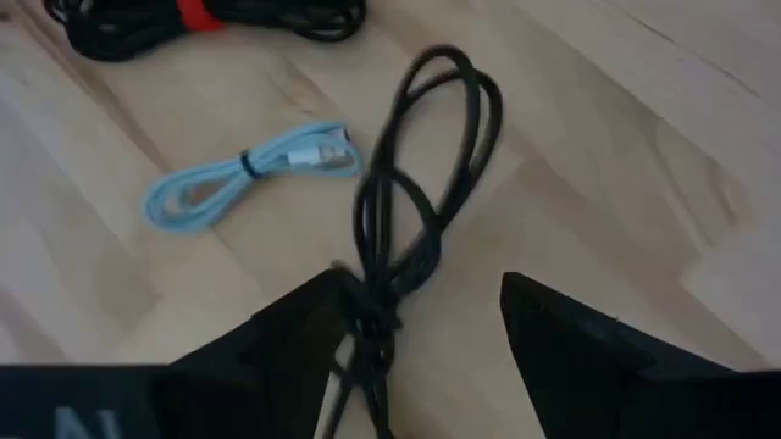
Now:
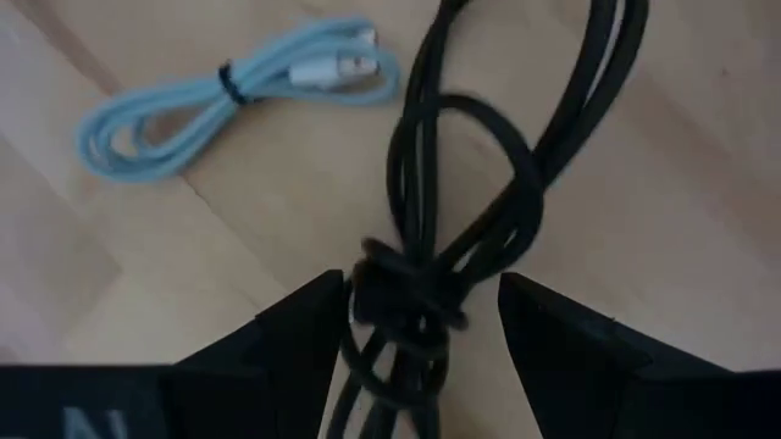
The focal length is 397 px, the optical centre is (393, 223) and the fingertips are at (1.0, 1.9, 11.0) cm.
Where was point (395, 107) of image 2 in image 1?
[361, 179]
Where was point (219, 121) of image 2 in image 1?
[239, 189]
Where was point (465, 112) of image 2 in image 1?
[400, 184]
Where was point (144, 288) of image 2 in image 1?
[176, 312]
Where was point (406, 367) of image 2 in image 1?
[363, 356]
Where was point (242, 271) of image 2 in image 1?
[250, 299]
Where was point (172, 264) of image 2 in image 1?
[199, 294]
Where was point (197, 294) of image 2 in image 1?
[215, 317]
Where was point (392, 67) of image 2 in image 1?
[357, 153]
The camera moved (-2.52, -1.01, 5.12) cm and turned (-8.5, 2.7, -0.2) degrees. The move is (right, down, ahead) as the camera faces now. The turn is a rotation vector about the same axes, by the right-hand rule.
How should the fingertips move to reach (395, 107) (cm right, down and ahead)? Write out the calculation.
In image 1: (361, 179)
Lens distortion: small
Corrected for the turn = (361, 179) rotated by (8.5, -2.7, 0.2) degrees = (341, 117)
Disparity in x = 341 − 395 = -54 px
Pixels from centre = 341 − 393 = -52 px
Depth = (focal length × move right − pixels from centre × move ahead) ÷ disparity = (397 × (-2.52) − (-52) × 5.12) ÷ (-54) = (-1000.44 − (-266.24)) ÷ (-54) = -734.2 ÷ (-54) = 13.6 cm
Right of the camera = (x − centre x) × depth ÷ focal length = (395 − 393) × 13.6 ÷ 397 = 0.1 cm
Down from the camera = (y − centre y) × depth ÷ focal length = (107 − 223) × 13.6 ÷ 397 = -4.0 cm
From the fingertips = (right, down, depth) − fingertips = (0.1, -4.0, 13.6) − (1.0, 1.9, 11.0) = (-0.9, -5.9, 2.6) cm
Between the fingers? no
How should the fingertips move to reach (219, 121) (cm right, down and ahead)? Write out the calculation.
In image 1: (239, 189)
Lens distortion: small
Corrected for the turn = (239, 189) rotated by (8.5, -2.7, 0.2) degrees = (213, 127)
Disparity in x = 213 − 219 = -6 px, too small to triangulate
Estimated depth ≈ 13.9 cm
Right of the camera = (x − centre x) × depth ÷ focal length = (219 − 393) × 13.9 ÷ 397 = -6.1 cm
Down from the camera = (y − centre y) × depth ÷ focal length = (121 − 223) × 13.9 ÷ 397 = -3.6 cm
From the fingertips = (right, down, depth) − fingertips = (-6.1, -3.6, 13.9) − (1.0, 1.9, 11.0) = (-7.1, -5.5, 2.9) cm
Between the fingers? no
